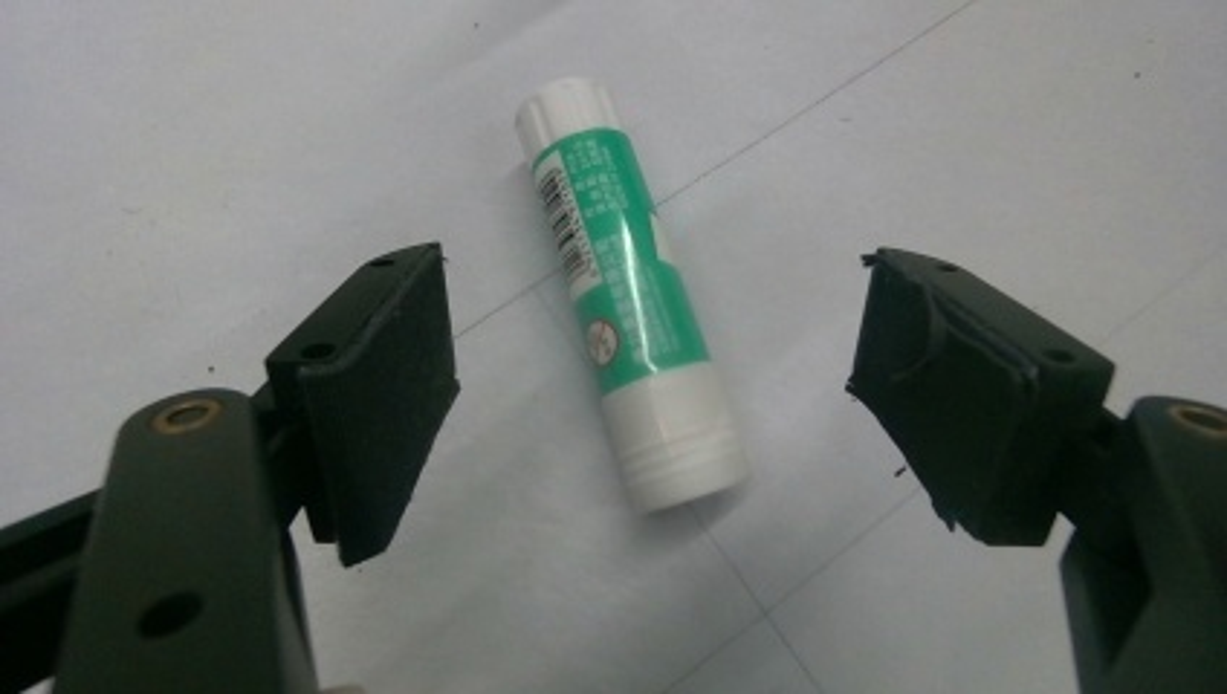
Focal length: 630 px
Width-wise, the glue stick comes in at 2.3 centimetres.
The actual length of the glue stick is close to 9.6 centimetres.
